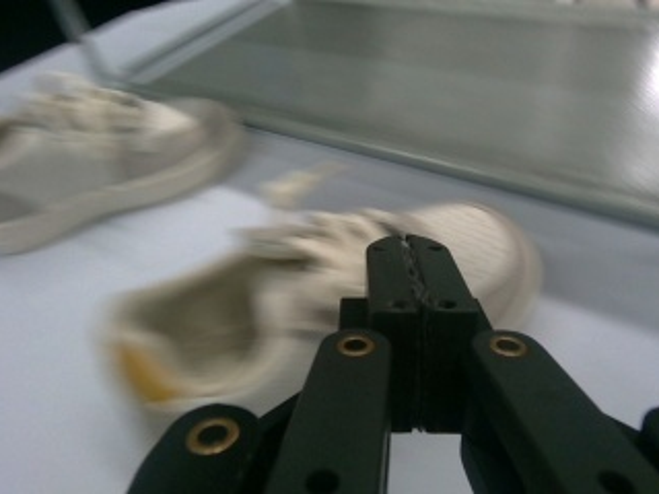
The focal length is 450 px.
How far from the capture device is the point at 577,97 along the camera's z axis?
11.40 inches

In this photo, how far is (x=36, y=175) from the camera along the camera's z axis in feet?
0.813

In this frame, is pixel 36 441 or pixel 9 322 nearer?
pixel 36 441

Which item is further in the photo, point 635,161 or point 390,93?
point 390,93

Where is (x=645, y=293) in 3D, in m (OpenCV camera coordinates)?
(0.137, 0.020, 0.182)

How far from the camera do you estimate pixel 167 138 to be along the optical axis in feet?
0.878

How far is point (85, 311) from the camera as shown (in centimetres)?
23.4

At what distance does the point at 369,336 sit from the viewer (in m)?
0.073

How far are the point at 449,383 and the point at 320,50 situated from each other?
387 mm

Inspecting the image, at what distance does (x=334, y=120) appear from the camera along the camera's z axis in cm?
31.9

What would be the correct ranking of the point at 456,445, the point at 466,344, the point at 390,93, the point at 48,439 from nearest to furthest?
the point at 466,344, the point at 456,445, the point at 48,439, the point at 390,93

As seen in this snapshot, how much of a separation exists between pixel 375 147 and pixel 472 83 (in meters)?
0.106

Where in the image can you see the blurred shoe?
[289, 299]

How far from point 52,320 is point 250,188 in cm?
12.5

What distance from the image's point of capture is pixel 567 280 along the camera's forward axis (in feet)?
0.637

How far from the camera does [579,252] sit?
0.204m

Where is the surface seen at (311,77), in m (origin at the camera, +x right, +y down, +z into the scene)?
(-0.014, -0.140, 0.372)

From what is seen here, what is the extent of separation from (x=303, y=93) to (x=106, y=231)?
17.6 centimetres
